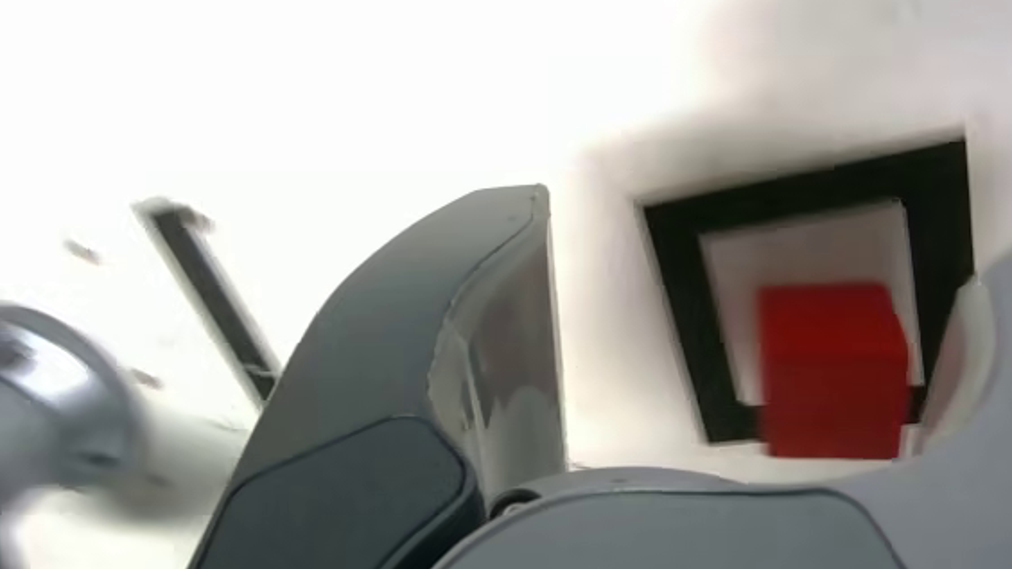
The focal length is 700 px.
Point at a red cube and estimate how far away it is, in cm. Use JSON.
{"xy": [831, 345], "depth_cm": 20.7}
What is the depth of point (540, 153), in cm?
23.1
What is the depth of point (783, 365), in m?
0.207
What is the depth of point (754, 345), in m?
0.249
